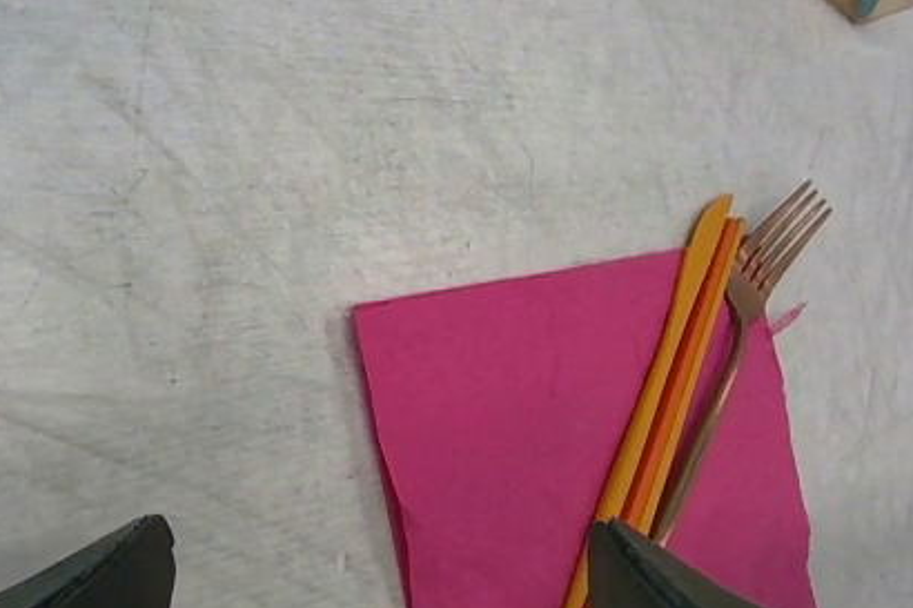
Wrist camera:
**Question:** For the next grasp on the fork, shift left or shift right?
(A) left
(B) right
**Answer:** (B)

**Question:** Say the depth of the fork.
(A) 19 cm
(B) 37 cm
**Answer:** (B)

